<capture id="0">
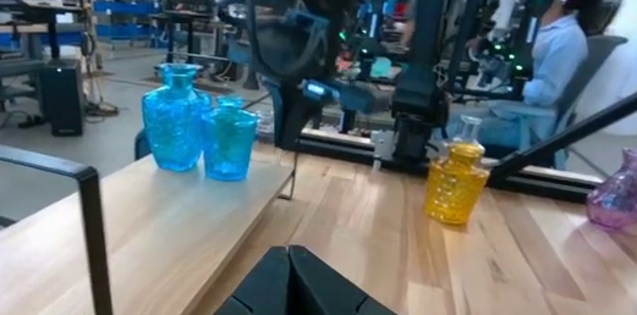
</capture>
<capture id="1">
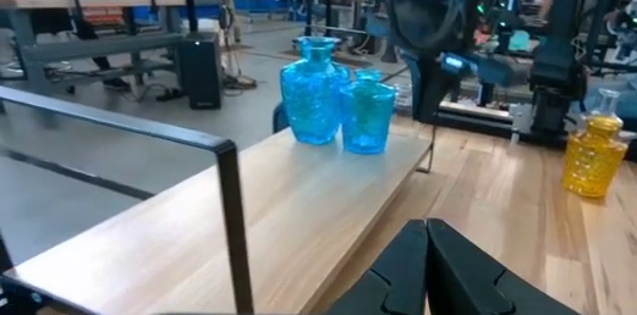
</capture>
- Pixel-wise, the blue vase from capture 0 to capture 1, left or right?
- Right
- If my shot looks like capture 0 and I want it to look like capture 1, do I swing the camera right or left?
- Left
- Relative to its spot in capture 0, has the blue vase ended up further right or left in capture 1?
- Right
